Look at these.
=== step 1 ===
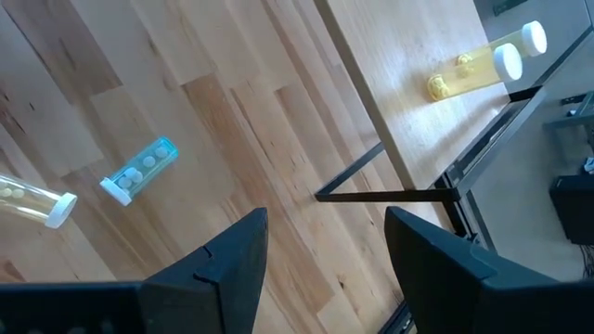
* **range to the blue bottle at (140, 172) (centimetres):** 26.1
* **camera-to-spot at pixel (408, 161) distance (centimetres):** 23.6
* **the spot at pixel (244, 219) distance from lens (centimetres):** 9.4
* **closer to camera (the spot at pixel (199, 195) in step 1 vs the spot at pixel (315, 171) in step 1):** spot at pixel (199, 195) in step 1
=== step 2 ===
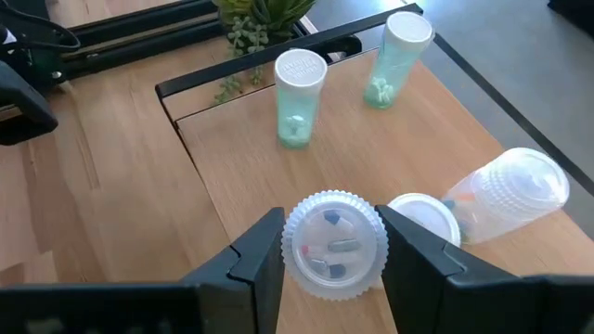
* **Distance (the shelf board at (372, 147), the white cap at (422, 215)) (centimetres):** 7.2
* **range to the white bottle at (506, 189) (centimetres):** 13.4
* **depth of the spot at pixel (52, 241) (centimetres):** 29.6
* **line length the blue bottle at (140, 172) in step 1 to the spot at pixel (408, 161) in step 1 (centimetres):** 22.6
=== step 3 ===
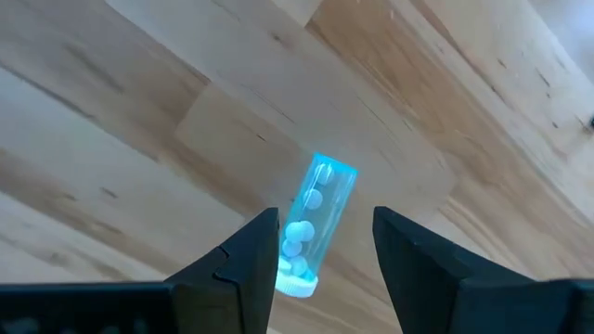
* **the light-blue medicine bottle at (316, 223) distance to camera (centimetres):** 14.5
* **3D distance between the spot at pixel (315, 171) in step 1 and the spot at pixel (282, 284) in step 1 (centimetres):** 13.5
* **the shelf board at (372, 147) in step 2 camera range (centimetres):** 20.6
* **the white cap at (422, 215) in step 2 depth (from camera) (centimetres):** 14.4
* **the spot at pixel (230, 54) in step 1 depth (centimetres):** 32.1
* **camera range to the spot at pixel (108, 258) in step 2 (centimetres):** 29.3
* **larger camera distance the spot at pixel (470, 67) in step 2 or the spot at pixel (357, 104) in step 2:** spot at pixel (470, 67) in step 2
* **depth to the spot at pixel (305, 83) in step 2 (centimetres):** 14.7
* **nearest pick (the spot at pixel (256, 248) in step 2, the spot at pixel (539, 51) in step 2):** spot at pixel (256, 248) in step 2
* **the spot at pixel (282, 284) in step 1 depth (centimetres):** 33.0
